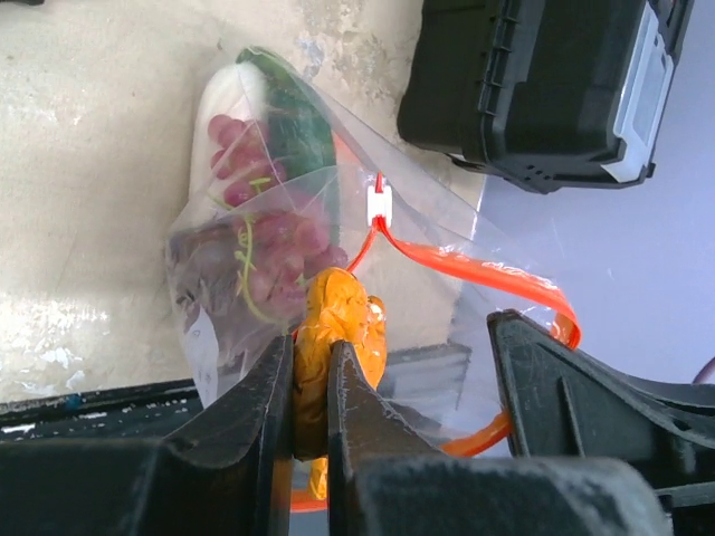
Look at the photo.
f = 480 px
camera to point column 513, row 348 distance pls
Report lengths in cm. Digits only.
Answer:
20.0
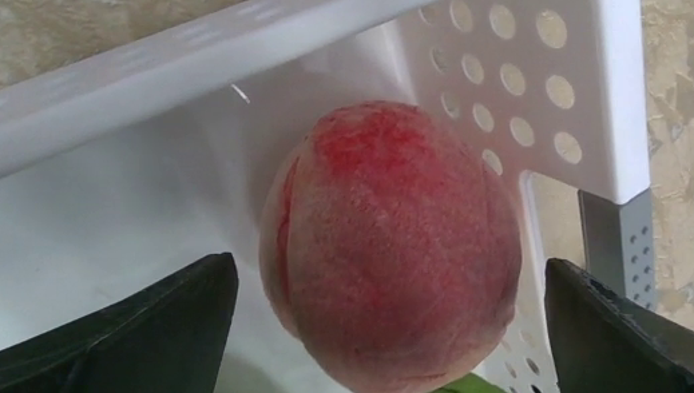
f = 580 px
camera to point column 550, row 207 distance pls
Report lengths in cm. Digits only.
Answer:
23.7
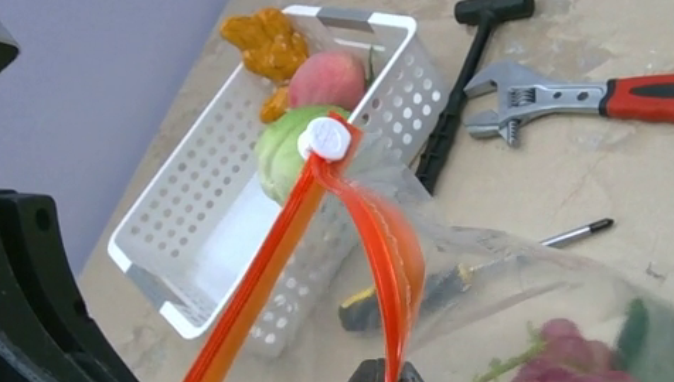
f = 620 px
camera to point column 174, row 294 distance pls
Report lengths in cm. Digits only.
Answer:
51.8
